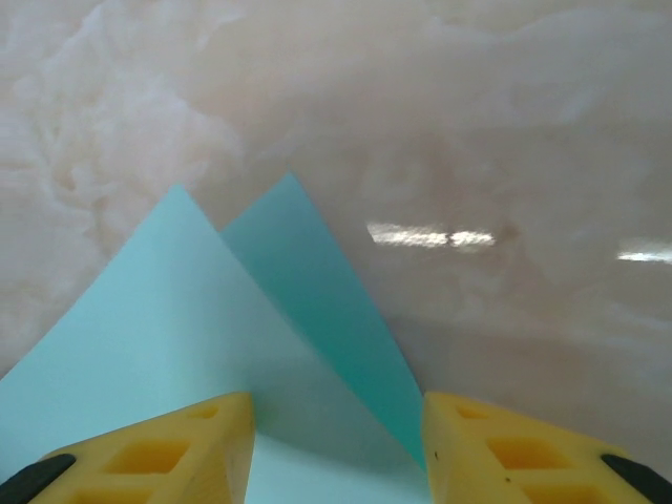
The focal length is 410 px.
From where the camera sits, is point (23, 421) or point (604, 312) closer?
point (604, 312)

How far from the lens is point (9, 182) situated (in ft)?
0.55

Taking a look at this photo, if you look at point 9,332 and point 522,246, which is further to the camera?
point 9,332

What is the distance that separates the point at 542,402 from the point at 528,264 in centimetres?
3.3

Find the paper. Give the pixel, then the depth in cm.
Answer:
(189, 347), 13.5 cm

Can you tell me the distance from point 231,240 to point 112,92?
0.07 metres

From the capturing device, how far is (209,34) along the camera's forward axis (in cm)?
12.0

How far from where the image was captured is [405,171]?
0.10 metres

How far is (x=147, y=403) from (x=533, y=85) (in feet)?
0.50

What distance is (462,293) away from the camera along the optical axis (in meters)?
0.10

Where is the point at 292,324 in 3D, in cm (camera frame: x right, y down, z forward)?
(-1.3, 2.0, 11.9)

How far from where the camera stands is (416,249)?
4.09 inches

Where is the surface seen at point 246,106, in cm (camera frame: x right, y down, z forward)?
(-2.6, -4.3, 11.8)

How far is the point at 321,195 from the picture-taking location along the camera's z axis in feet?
0.37

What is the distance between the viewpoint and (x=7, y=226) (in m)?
0.17

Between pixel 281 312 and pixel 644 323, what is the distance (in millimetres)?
88

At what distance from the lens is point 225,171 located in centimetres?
12.4

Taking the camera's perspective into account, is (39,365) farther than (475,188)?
Yes
